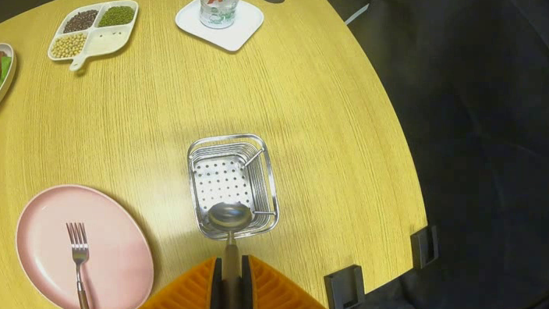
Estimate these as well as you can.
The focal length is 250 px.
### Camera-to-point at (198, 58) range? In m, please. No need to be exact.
around 0.36 m

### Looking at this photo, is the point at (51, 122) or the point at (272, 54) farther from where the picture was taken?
the point at (272, 54)

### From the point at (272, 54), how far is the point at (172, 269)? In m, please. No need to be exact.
around 0.41 m

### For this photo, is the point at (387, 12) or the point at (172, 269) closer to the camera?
the point at (172, 269)

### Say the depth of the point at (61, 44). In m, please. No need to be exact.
around 0.27 m

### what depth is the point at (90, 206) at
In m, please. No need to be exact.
around 0.24 m

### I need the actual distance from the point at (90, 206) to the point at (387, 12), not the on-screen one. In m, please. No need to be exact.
around 0.84 m

